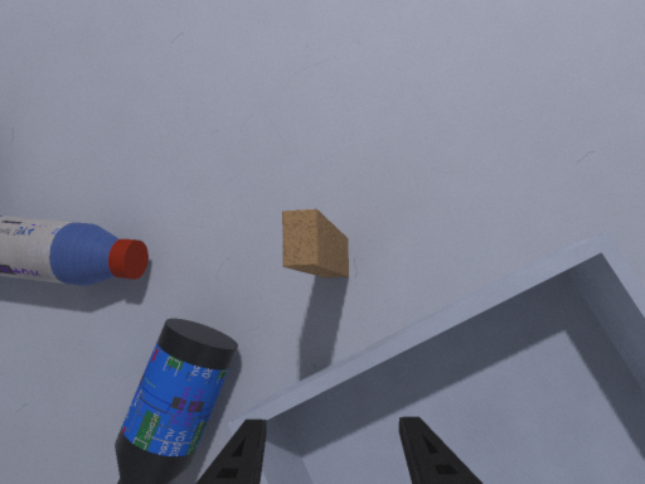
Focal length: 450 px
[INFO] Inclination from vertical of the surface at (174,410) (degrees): 62
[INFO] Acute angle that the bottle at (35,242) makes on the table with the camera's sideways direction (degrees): 6
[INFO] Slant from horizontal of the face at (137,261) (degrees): 90
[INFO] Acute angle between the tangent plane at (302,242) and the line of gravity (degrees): 90
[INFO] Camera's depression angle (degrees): 76
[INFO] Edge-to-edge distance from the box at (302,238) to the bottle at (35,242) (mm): 138
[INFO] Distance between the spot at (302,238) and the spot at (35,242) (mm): 228
